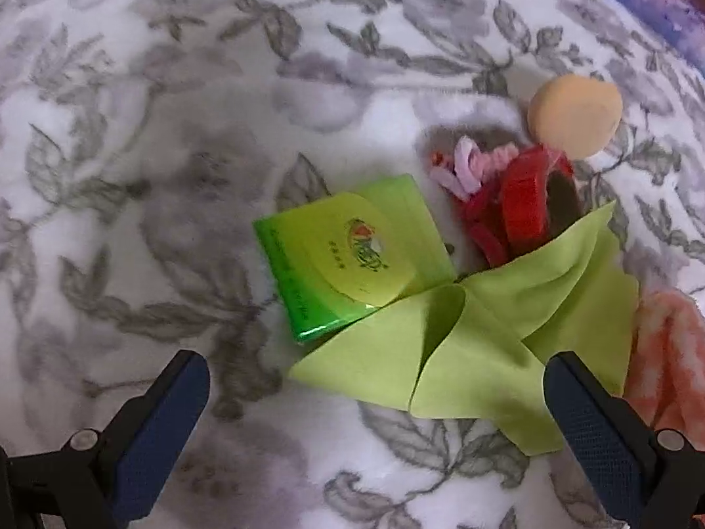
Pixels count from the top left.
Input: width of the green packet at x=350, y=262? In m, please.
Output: About 0.061 meters.
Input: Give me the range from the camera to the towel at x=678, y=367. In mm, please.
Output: The camera is 133 millimeters from the towel at x=678, y=367.
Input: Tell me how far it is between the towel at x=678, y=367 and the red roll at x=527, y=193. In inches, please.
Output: Roughly 4.2 inches.
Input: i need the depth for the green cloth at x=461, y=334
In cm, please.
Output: 12.2 centimeters from the camera.
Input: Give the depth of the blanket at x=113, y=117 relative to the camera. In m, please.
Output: It's 0.166 meters away.
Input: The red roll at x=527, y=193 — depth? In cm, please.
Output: It's roughly 14.6 centimeters from the lens.
